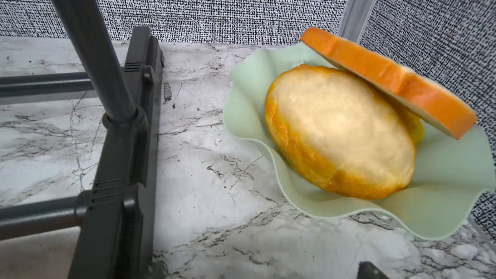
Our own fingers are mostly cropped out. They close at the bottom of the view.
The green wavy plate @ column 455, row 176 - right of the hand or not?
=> yes
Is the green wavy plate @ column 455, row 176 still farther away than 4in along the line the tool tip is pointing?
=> no
